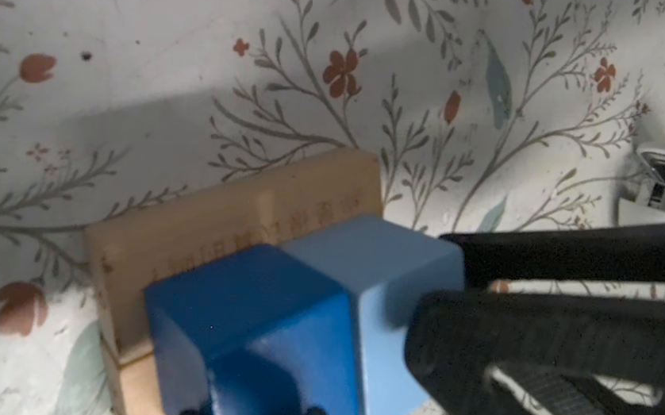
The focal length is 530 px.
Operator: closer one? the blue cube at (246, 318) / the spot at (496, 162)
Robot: I'd say the blue cube at (246, 318).
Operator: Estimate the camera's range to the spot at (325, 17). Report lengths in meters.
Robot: 0.14m or so.
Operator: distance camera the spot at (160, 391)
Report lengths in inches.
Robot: Roughly 5in.
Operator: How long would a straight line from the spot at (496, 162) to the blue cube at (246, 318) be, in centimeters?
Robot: Close to 13cm.
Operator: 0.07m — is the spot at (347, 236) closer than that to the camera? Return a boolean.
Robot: false
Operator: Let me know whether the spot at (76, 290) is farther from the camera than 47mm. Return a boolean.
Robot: true
